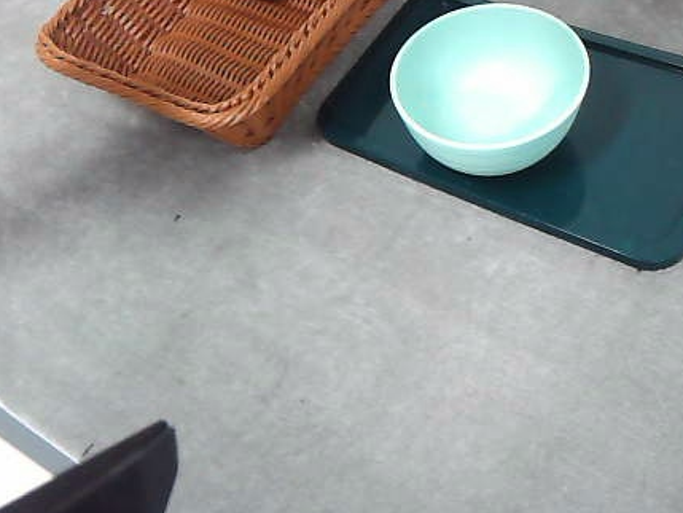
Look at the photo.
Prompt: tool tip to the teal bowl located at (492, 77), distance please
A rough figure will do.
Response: From the fingertips, the distance to the teal bowl located at (492, 77) comes to 40 cm.

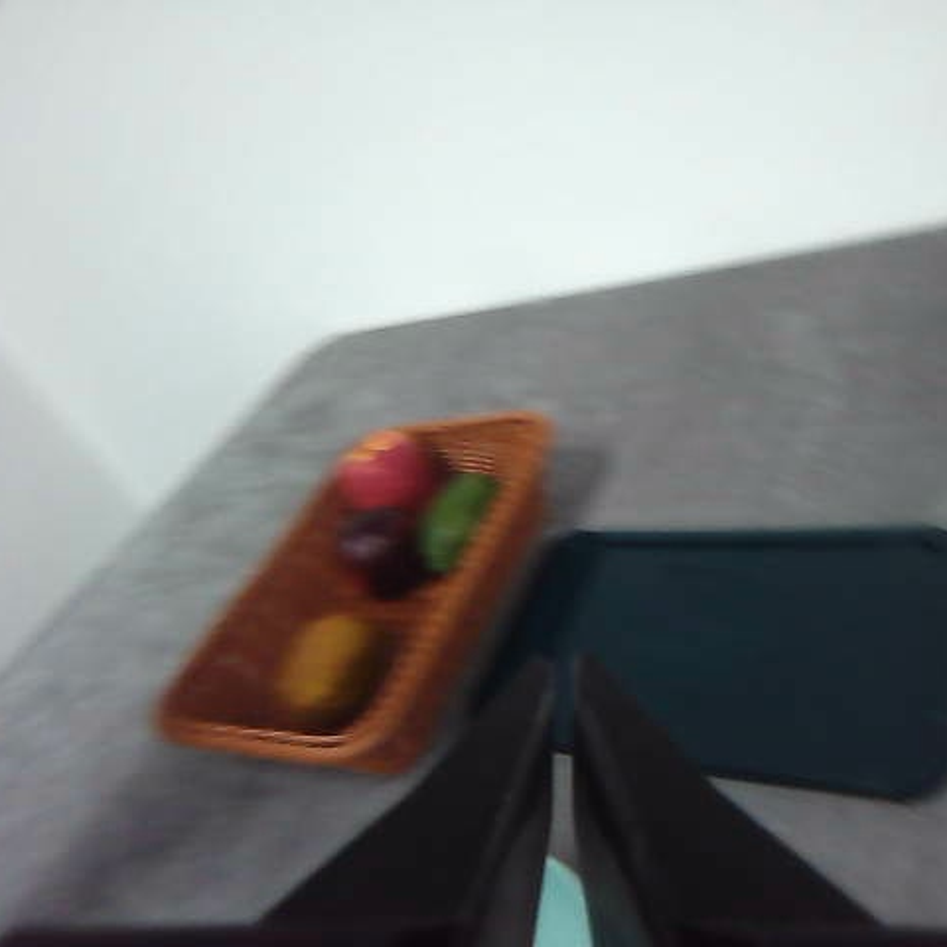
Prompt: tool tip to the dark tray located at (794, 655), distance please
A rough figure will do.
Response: From the fingertips, the distance to the dark tray located at (794, 655) comes to 37 cm.

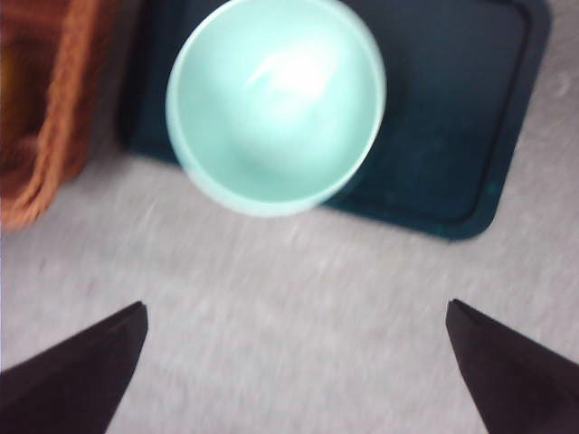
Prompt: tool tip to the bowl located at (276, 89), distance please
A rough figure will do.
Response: From the fingertips, the distance to the bowl located at (276, 89) comes to 19 cm.

